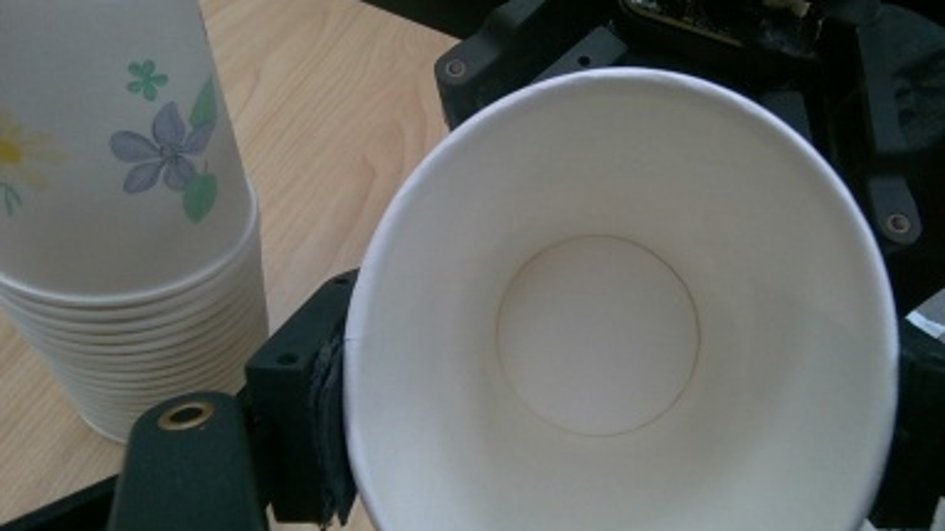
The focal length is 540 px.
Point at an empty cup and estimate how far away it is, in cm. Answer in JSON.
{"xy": [605, 354], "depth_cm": 10.2}
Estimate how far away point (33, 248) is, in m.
0.127
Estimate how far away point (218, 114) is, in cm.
13.8
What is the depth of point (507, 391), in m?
0.098
